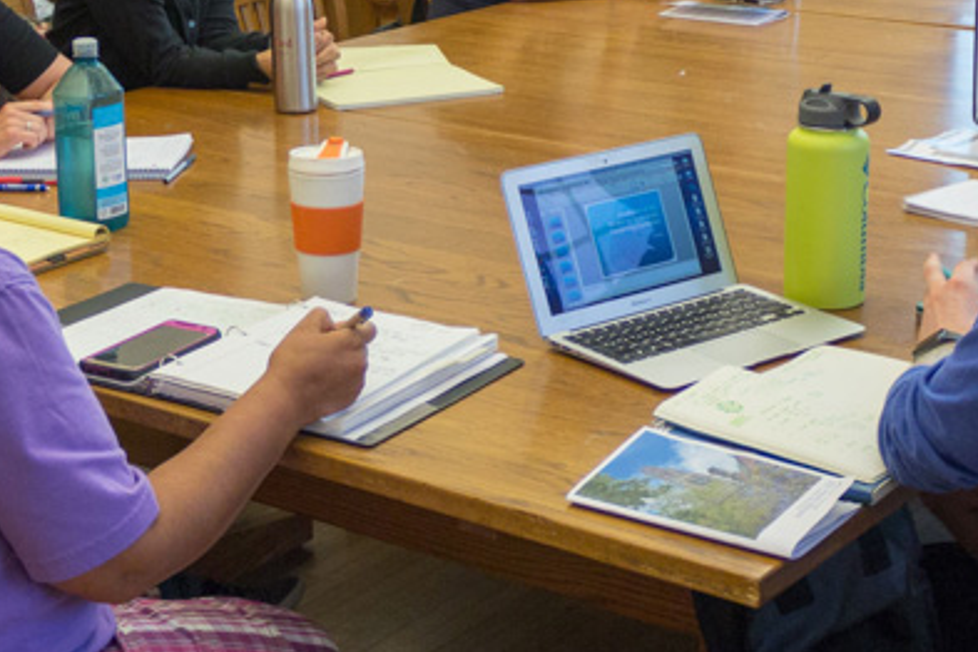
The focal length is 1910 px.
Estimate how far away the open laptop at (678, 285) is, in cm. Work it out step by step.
Opposite edges: (503, 178), (862, 330)
True size ~ 38.6 cm
Size in the image = sqrt((862 - 503)**2 + (330 - 178)**2) = 390 px
Depth = focal length * true size / size in the image = 1910 * 38.6 / 390 = 189.0 cm
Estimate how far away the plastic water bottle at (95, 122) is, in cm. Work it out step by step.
Opposite edges: (87, 37), (96, 222)
True size ~ 22.1 cm
Size in the image = sqrt((96 - 87)**2 + (222 - 37)**2) = 185 px
Depth = focal length * true size / size in the image = 1910 * 22.1 / 185 = 228.2 cm
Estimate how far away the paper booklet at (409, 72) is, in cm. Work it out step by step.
Opposite edges: (319, 99), (498, 84)
True size ~ 28.5 cm
Size in the image = sqrt((498 - 319)**2 + (99 - 84)**2) = 180 px
Depth = focal length * true size / size in the image = 1910 * 28.5 / 180 = 302.4 cm
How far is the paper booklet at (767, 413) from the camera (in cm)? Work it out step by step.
Opposite edges: (657, 406), (881, 492)
True size ~ 21.0 cm
Size in the image = sqrt((881 - 657)**2 + (492 - 406)**2) = 240 px
Depth = focal length * true size / size in the image = 1910 * 21.0 / 240 = 167.1 cm
